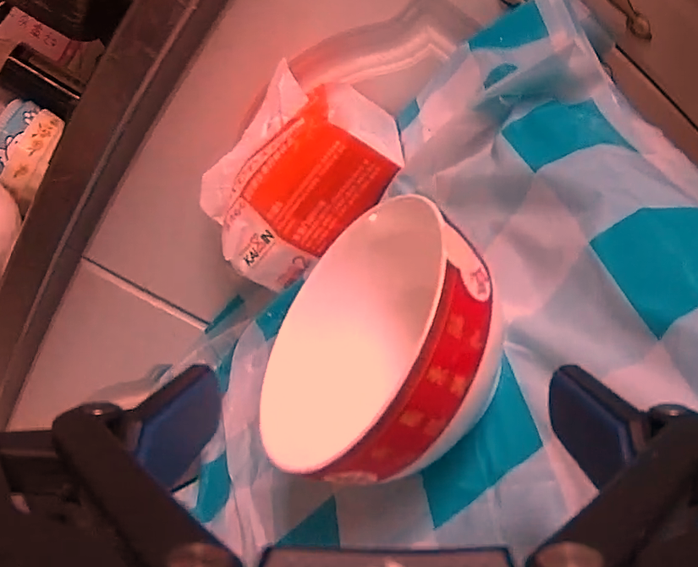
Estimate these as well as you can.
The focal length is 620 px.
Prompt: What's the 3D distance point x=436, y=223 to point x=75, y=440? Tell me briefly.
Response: About 14.5 centimetres.

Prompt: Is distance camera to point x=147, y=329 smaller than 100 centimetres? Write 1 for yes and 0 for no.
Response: 1

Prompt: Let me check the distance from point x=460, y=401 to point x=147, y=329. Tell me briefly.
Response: The distance is about 40.0 centimetres.

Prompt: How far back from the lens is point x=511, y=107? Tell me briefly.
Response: The camera is 28.2 centimetres from point x=511, y=107.

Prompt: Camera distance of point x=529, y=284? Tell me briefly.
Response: Roughly 22.4 centimetres from the viewpoint.

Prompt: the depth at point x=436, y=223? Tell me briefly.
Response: Depth: 20.4 centimetres.

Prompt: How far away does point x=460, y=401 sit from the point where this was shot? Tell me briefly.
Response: Roughly 18.4 centimetres from the viewpoint.

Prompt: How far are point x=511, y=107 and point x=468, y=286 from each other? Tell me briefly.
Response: Approximately 13.2 centimetres.

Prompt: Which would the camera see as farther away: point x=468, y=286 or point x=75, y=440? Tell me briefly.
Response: It would be point x=468, y=286.

